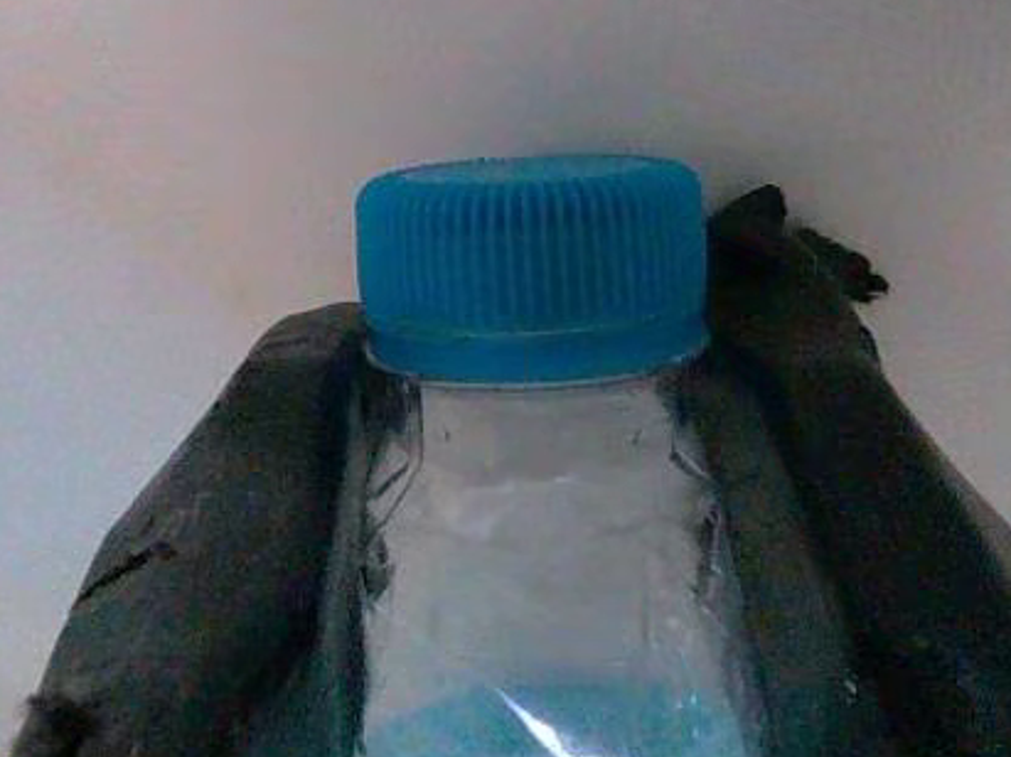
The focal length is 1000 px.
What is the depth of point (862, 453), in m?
0.07
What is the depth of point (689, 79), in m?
0.10
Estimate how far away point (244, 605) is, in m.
0.06
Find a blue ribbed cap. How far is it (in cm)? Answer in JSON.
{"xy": [532, 269], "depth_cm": 7.5}
